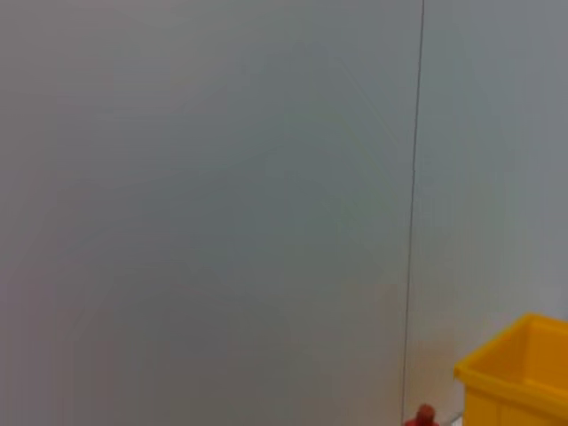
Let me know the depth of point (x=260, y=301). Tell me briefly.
From the lens, point (x=260, y=301) is about 0.319 meters away.
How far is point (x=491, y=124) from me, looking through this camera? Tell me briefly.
Relative to the camera, point (x=491, y=124) sits at a depth of 0.497 meters.
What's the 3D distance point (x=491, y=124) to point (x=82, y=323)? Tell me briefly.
The distance from point (x=491, y=124) to point (x=82, y=323) is 0.401 meters.
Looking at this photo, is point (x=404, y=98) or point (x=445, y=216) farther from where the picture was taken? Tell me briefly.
Of the two, point (x=404, y=98) and point (x=445, y=216), the farther is point (x=445, y=216).
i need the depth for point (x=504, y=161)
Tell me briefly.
The camera sees point (x=504, y=161) at a depth of 0.528 meters.
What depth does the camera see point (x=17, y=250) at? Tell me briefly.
The camera is separated from point (x=17, y=250) by 0.218 meters.
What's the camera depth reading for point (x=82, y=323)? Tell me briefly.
From where the picture was taken, point (x=82, y=323) is about 0.242 meters away.
